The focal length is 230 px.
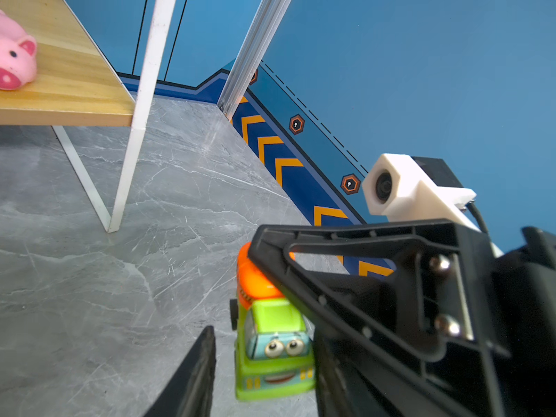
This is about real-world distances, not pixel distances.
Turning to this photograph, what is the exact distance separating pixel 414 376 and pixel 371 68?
21.71 inches

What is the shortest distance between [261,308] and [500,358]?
0.227 ft

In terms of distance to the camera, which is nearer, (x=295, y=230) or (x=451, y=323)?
(x=451, y=323)

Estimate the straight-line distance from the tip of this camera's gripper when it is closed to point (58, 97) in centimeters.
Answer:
19.7

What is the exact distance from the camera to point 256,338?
0.258 ft

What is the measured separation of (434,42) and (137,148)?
20.68 inches

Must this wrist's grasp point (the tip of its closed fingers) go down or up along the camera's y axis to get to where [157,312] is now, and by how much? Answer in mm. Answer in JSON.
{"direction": "down", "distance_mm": 61}

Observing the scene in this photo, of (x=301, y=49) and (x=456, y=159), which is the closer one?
(x=456, y=159)

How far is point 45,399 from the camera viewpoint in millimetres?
176

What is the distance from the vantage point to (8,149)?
26.3cm

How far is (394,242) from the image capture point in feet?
0.314

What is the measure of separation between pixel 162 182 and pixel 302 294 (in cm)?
35.9

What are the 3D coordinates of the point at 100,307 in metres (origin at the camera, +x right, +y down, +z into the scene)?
(-0.182, 0.095, 0.230)

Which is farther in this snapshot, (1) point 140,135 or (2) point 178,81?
(2) point 178,81

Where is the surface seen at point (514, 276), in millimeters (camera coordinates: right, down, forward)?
(76, 20, 80)

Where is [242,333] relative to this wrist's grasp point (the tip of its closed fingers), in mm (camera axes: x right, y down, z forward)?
(-8, -6, -9)

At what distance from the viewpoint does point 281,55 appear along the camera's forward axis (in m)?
0.587

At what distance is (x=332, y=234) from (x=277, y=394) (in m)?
0.058

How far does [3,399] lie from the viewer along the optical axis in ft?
0.538

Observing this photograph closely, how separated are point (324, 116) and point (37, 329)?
57.4cm

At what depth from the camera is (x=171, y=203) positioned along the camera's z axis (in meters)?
0.357

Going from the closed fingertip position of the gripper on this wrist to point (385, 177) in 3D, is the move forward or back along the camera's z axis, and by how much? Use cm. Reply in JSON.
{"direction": "forward", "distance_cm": 6.4}

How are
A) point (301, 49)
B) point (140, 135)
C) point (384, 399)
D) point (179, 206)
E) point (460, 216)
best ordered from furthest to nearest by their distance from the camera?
point (301, 49) → point (179, 206) → point (140, 135) → point (460, 216) → point (384, 399)

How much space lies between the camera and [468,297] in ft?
0.252

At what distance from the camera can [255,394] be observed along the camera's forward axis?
3.28 inches

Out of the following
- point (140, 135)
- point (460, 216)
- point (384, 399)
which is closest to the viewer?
point (384, 399)

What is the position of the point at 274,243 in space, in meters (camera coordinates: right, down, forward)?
(-0.002, 0.013, 0.091)
